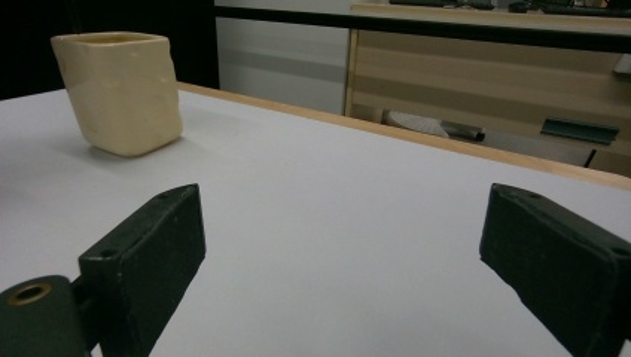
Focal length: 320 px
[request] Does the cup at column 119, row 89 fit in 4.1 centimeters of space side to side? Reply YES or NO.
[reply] NO
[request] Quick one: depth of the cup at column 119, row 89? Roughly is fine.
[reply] 29 centimeters
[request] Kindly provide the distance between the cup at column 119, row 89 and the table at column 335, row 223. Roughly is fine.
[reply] 23 centimeters
